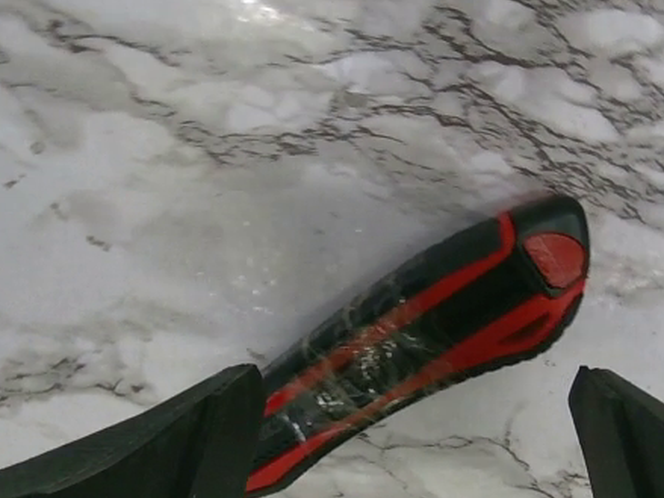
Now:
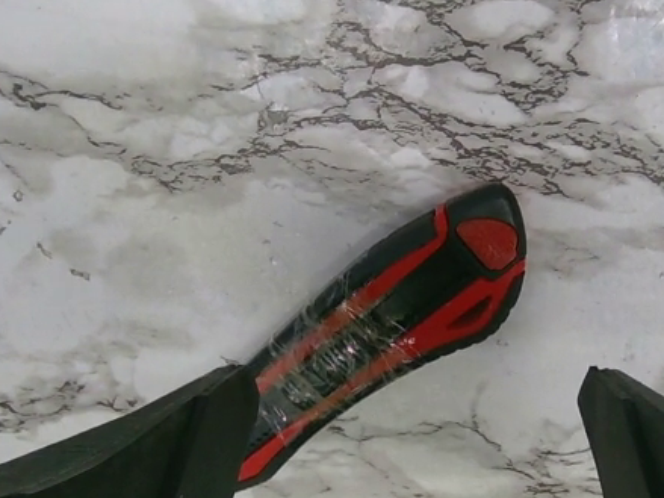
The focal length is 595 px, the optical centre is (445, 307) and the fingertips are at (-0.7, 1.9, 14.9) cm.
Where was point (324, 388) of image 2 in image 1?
[361, 399]
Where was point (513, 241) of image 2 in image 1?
[579, 259]
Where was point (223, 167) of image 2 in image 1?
[283, 146]
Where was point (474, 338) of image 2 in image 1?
[523, 355]
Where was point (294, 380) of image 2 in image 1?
[328, 389]
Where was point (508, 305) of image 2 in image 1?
[563, 325]
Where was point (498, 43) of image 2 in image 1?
[605, 55]
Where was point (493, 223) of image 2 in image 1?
[562, 238]
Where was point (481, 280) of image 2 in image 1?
[541, 297]
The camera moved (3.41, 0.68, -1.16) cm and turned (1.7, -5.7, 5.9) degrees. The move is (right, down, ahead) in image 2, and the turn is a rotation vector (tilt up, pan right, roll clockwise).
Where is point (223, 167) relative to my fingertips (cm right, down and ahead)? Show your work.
In image 1: (283, 146)
Lens distortion: small
With the camera's turn undone = (283, 146) rotated by (-1.7, 5.7, -5.9) degrees = (332, 182)
Shift in x = 332 - 223 = 109 px
Pixels from centre = 332 - 445 = -113 px
Depth = (focal length * move right - pixels from centre * move ahead) / shift = (595 * 3.41 - (-113) * (-1.16)) / 109 = (2028.95 - 131.08) / 109 = 1897.87 / 109 = 17.4 cm
Right of the camera = (x - centre x) * depth / focal length = (223 - 445) * 17.4 / 595 = -6.5 cm
Down from the camera = (y - centre y) * depth / focal length = (167 - 307) * 17.4 / 595 = -4.1 cm
Offset = (right, down, depth) - fingertips = (-6.5, -4.1, 17.4) - (-0.7, 1.9, 14.9) = (-5.8, -6.0, 2.5) cm
If I closed now, would that point be between the fingertips? no
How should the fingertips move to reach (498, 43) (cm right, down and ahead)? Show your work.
In image 1: (605, 55)
Lens distortion: small
With the camera's turn undone = (605, 55) rotated by (-1.7, 5.7, -5.9) degrees = (641, 50)
Shift in x = 641 - 498 = 143 px
Pixels from centre = 641 - 445 = 196 px
Depth = (focal length * move right - pixels from centre * move ahead) / shift = (595 * 3.41 - 196 * (-1.16)) / 143 = (2028.95 - (-227.36)) / 143 = 2256.31 / 143 = 15.8 cm
Right of the camera = (x - centre x) * depth / focal length = (498 - 445) * 15.8 / 595 = 1.4 cm
Down from the camera = (y - centre y) * depth / focal length = (43 - 307) * 15.8 / 595 = -7.0 cm
Offset = (right, down, depth) - fingertips = (1.4, -7.0, 15.8) - (-0.7, 1.9, 14.9) = (2.1, -8.9, 0.9) cm
If I closed now, would that point be between the fingertips? no
